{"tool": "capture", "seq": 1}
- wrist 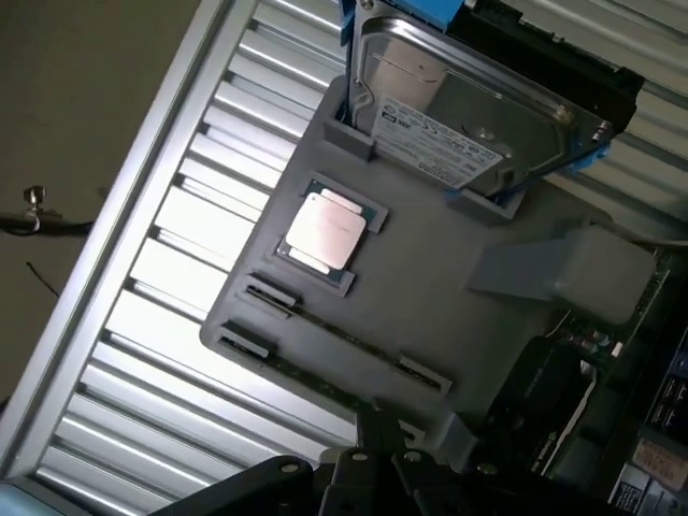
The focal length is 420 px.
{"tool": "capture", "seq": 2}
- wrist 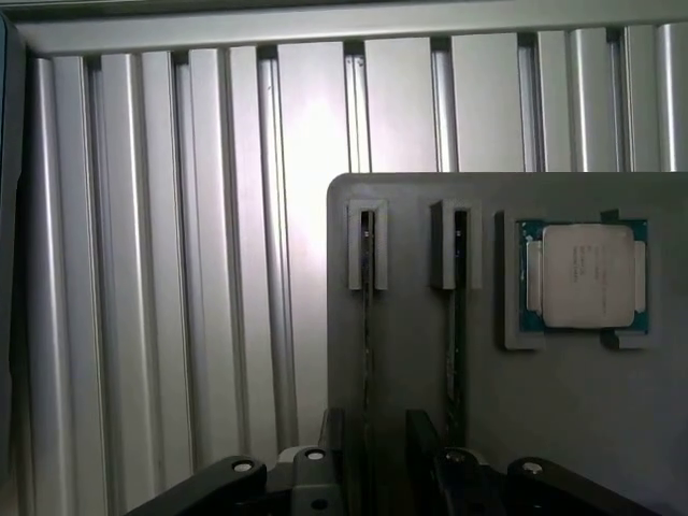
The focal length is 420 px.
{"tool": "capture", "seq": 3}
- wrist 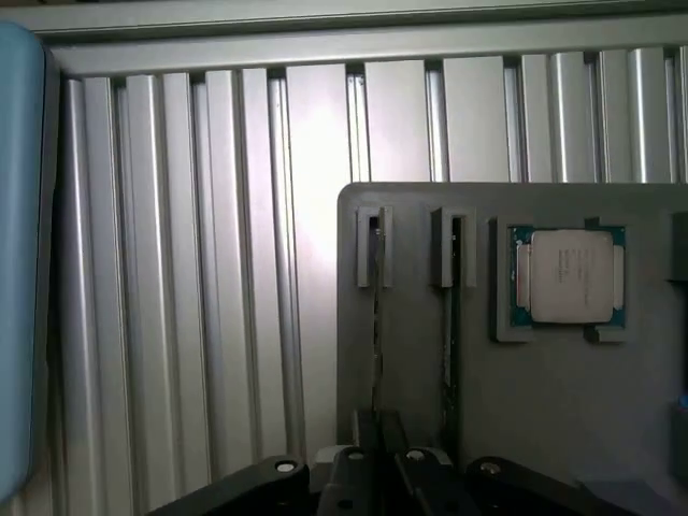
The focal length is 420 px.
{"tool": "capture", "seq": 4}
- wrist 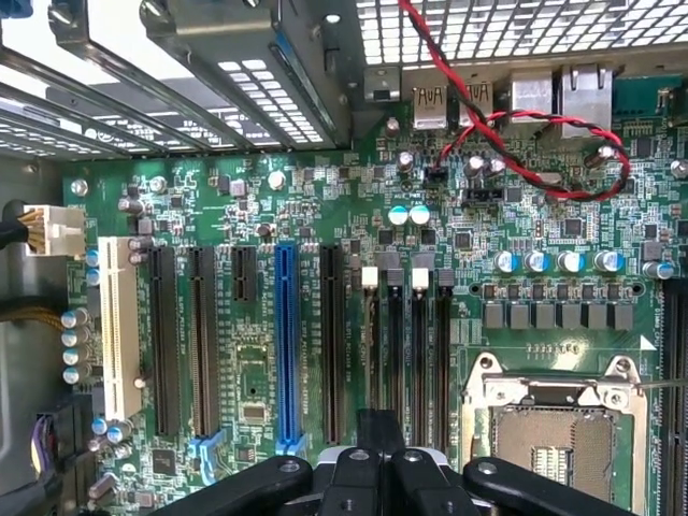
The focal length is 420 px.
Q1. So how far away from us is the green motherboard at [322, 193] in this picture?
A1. 0.194m

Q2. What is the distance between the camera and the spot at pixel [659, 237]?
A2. 0.175m

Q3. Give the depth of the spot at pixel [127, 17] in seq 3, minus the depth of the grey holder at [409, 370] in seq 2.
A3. 0.029m

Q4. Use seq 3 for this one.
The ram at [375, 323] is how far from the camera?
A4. 0.201m

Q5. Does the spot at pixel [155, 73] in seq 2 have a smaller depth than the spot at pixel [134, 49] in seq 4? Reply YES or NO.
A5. NO

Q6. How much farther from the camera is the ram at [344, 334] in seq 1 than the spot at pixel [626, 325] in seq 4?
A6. 0.104m

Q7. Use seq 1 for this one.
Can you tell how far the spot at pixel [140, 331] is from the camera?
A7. 0.293m

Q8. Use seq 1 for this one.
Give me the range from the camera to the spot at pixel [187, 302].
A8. 0.293m

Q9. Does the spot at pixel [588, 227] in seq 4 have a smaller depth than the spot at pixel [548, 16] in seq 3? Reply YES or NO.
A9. YES

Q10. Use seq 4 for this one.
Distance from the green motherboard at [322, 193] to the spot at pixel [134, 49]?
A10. 0.108m

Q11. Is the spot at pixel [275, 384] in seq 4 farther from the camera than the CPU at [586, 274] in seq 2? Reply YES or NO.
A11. YES

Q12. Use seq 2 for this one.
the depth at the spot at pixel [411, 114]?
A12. 0.193m

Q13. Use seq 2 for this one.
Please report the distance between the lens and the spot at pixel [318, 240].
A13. 0.193m

